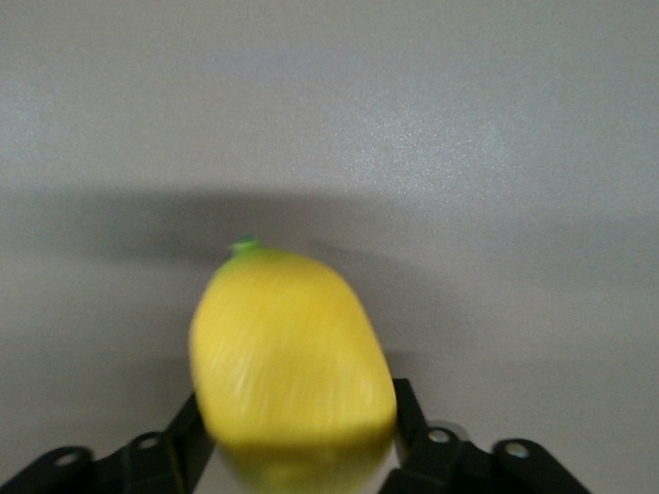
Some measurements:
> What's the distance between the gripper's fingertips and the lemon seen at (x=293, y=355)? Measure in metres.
0.060 metres.
